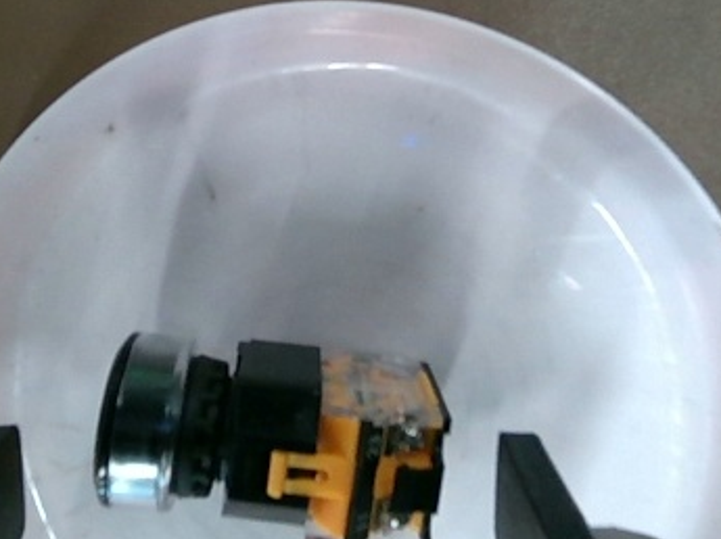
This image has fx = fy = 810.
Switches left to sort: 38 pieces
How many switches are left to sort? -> There are 38 pieces left to sort.
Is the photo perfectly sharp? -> No, it looks somewhat soft and blurry.
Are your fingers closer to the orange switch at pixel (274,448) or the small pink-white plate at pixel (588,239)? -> the orange switch
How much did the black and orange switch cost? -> The photo can't show what the switch cost.
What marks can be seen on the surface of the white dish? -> There are a few small dark specks on it.
